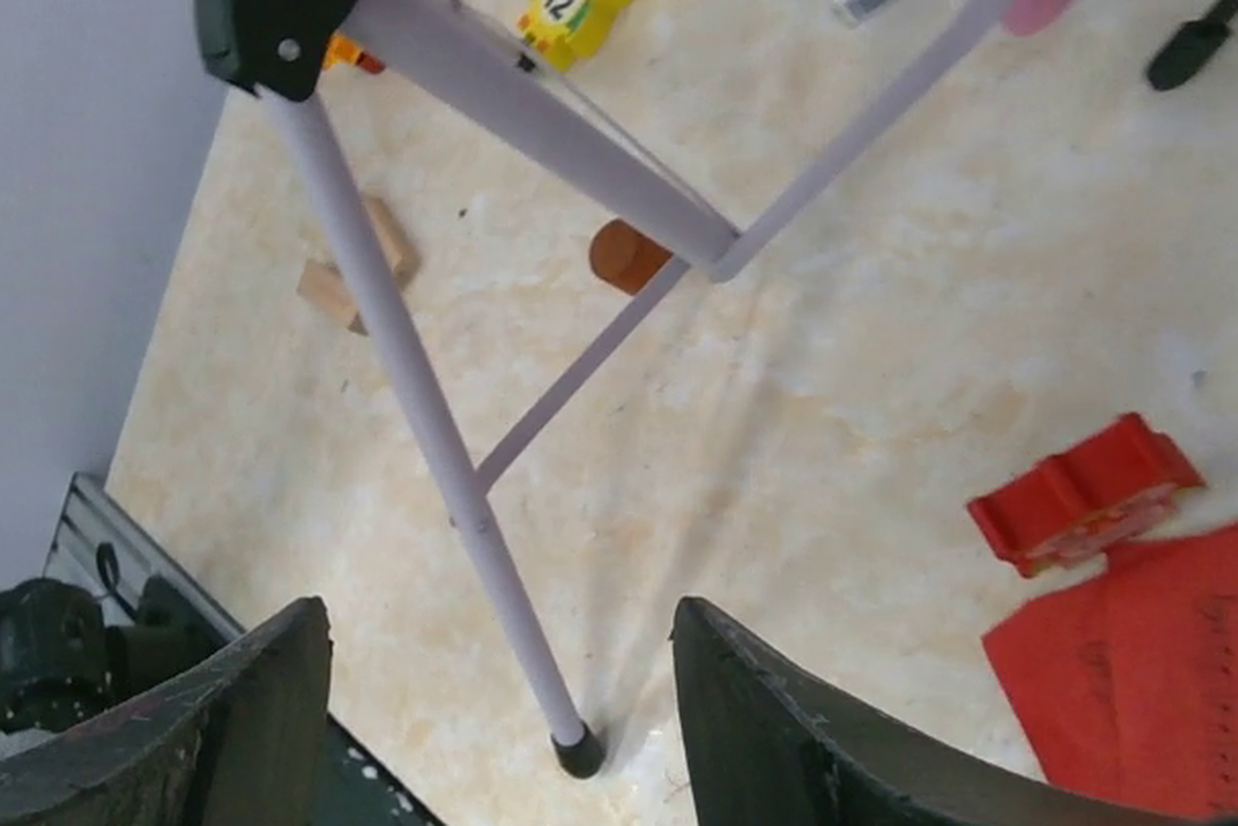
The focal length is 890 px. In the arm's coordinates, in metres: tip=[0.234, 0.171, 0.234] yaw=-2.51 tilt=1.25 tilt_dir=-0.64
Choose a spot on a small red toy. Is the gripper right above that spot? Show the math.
Small red toy: at (1088, 494)
Spot straight below the gripper: (919, 676)
Gap right in the picture ≈ 0.068 m
Gap up in the picture ≈ 0.041 m
Picture right, in the arm's axes = (cos(yaw), sin(yaw)) = (cos(-2.51), sin(-2.51)) = (-0.807, -0.590)
Picture up, in the arm's axes = (-sin(yaw), cos(yaw)) = (0.590, -0.807)
Move = gap right × picture right + gap up × picture up = 0.068 × (-0.807, -0.590) + 0.041 × (0.590, -0.807) = (-0.031, -0.073) m
New position = tip + move = (0.234, 0.171) + (-0.031, -0.073) = (0.203, 0.098) m
Distance to move = √((-0.031)² + (-0.073)²) = 0.079 m
Lined up (within 0.02 m)? 0.079 ≥ 0.02, so no
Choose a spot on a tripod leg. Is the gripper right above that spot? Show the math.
Tripod leg: at (415, 388)
Spot straight below the gripper: (919, 676)
Gap right in the picture ≈ -0.081 m
Gap up in the picture ≈ 0.078 m
Picture right, in the arm's axes = (cos(yaw), sin(yaw)) = (cos(-2.51), sin(-2.51)) = (-0.807, -0.590)
Picture up, in the arm's axes = (-sin(yaw), cos(yaw)) = (0.590, -0.807)
Move = gap right × picture right + gap up × picture up = -0.081 × (-0.807, -0.590) + 0.078 × (0.590, -0.807) = (0.111, -0.015) m
New position = tip + move = (0.234, 0.171) + (0.111, -0.015) = (0.345, 0.156) m
Distance to move = √(0.111² + (-0.015)²) = 0.112 m
Lined up (within 0.02 m)? 0.112 ≥ 0.02, so no
